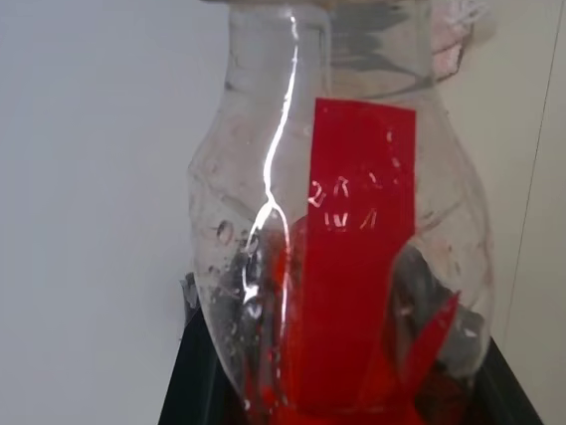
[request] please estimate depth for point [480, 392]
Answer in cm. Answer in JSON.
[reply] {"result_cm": 6.3}
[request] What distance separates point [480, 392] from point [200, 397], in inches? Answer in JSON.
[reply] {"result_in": 1.8}
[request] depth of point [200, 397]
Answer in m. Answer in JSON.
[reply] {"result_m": 0.061}
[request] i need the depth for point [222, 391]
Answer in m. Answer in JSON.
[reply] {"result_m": 0.061}
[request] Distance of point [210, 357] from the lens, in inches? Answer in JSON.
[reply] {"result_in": 2.4}
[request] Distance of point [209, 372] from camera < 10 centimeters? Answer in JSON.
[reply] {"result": true}
